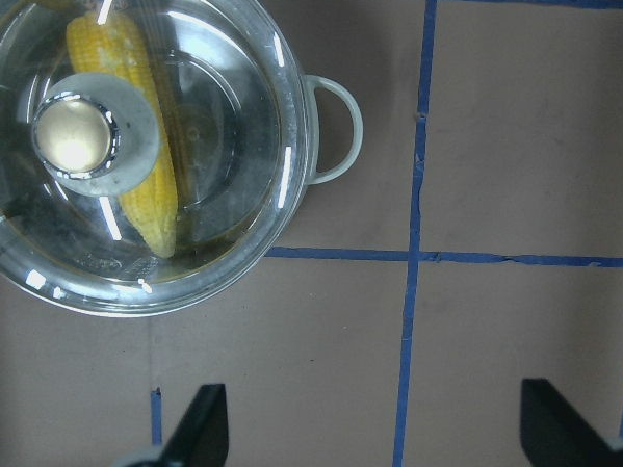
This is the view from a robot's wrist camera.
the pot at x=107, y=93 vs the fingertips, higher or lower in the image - higher
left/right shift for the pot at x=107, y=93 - left by 13 cm
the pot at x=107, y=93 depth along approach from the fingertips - 11 cm
